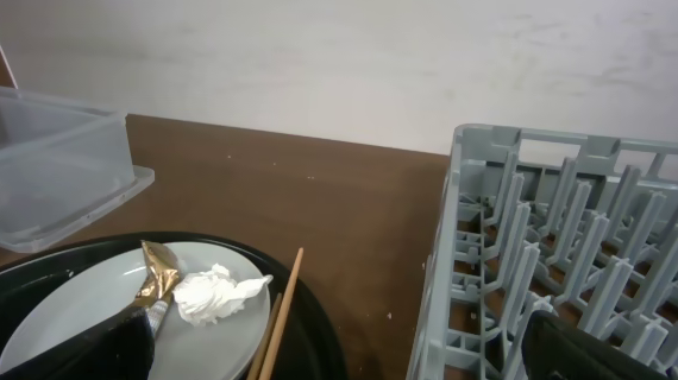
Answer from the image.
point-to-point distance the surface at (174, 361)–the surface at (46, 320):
0.112 meters
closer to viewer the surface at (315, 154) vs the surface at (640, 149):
the surface at (640, 149)
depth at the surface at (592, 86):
0.516 meters
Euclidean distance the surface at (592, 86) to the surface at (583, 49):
0.051 meters
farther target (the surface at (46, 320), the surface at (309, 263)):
the surface at (309, 263)
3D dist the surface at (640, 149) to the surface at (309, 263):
0.355 meters
